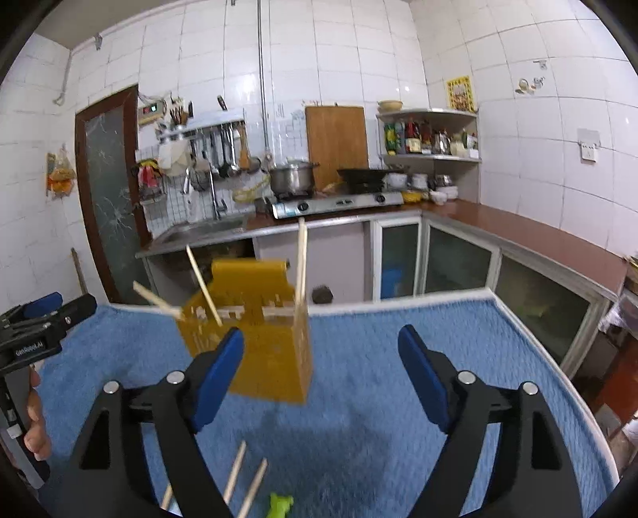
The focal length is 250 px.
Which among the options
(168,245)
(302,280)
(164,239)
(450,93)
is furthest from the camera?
(450,93)

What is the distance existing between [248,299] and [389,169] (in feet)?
4.103

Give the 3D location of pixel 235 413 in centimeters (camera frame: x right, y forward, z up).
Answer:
(-10.9, 26.2, -19.6)

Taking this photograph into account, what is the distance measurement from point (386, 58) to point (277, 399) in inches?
85.91

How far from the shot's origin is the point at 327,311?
0.470 meters

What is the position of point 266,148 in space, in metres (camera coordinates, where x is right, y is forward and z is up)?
(-0.344, 1.454, 0.738)

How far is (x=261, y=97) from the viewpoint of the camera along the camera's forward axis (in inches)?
52.17

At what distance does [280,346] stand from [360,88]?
1.851 meters

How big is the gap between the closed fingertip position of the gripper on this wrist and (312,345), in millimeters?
275

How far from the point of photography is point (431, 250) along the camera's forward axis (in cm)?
126.4

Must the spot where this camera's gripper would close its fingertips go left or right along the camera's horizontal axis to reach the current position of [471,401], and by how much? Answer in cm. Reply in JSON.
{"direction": "right", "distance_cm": 4.7}

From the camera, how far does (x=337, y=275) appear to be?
4.407 ft

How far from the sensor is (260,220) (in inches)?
50.10

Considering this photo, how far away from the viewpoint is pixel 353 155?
62.99 inches

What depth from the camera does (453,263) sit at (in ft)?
3.659

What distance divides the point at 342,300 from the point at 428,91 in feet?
6.020

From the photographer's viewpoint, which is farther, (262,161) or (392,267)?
(262,161)

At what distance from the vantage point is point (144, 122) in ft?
3.732

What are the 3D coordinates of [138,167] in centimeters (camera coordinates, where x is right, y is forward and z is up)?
(-114.2, 115.0, 59.4)

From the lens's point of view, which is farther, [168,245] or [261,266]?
[168,245]

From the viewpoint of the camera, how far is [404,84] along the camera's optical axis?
59.14 inches

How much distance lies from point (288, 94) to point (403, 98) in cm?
90.1

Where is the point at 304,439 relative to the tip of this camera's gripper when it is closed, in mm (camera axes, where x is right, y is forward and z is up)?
(-18, 99, -168)

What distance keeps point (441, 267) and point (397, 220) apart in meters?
0.354

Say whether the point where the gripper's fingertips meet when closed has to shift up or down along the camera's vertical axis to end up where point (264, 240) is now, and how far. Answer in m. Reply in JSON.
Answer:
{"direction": "up", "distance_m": 0.137}

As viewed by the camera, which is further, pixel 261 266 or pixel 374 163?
pixel 374 163

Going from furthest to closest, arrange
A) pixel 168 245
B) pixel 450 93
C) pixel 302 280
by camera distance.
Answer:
pixel 450 93
pixel 168 245
pixel 302 280
